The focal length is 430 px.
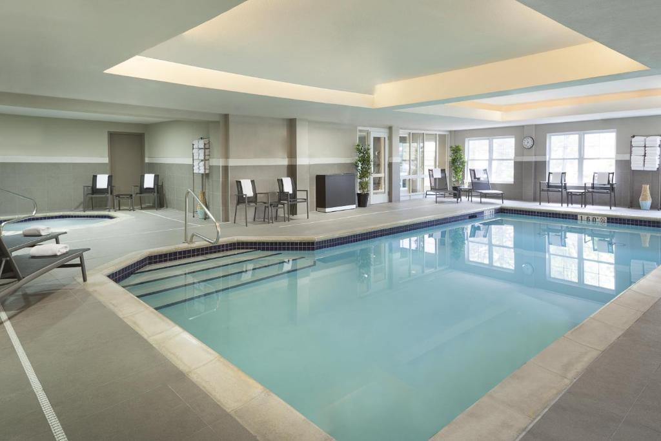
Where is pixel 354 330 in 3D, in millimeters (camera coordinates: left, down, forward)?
(-219, 1022, 4043)

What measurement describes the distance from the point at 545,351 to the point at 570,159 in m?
11.3

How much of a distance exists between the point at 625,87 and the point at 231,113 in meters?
7.85

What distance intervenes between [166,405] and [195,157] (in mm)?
8278

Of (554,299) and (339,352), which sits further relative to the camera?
(554,299)

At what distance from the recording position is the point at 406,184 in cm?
1425

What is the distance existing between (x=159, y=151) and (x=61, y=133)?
2318 millimetres

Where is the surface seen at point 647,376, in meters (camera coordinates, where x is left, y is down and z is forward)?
(-1.90, 0.94, 2.61)

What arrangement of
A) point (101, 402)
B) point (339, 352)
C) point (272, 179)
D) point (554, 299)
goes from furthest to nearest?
1. point (272, 179)
2. point (554, 299)
3. point (339, 352)
4. point (101, 402)

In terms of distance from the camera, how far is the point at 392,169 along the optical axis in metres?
13.0

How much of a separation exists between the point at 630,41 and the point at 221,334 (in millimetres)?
4555

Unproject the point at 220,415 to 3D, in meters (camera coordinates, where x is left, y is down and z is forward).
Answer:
(0.55, 0.97, 2.17)

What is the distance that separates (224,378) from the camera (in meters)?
2.58

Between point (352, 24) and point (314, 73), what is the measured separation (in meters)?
2.26

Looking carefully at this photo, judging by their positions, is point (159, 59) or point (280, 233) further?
point (280, 233)

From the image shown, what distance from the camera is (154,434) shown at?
6.55 ft

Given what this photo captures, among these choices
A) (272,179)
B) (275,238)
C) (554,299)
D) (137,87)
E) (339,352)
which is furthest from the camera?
(272,179)

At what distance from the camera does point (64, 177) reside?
36.2ft

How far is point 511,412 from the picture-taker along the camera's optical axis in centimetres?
226

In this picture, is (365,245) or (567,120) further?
(567,120)

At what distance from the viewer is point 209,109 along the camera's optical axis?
8336 mm

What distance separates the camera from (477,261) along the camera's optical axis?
669cm

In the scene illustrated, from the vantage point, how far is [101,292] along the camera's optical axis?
13.7 ft
